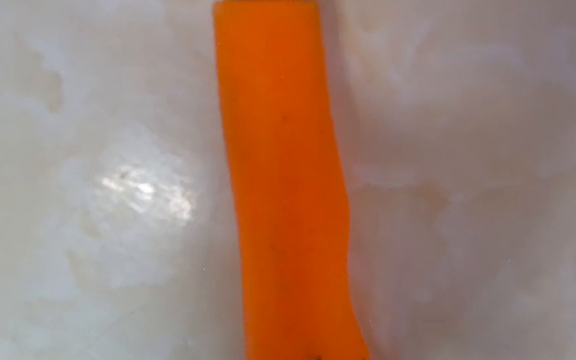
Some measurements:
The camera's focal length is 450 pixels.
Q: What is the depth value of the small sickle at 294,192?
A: Looking through the camera, the small sickle at 294,192 is about 76 millimeters away.
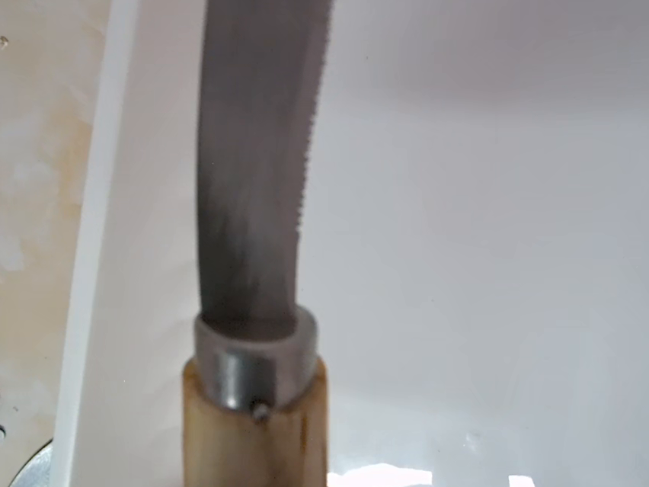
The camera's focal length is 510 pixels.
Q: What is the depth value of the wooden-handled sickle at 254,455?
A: Looking through the camera, the wooden-handled sickle at 254,455 is about 64 millimeters away.
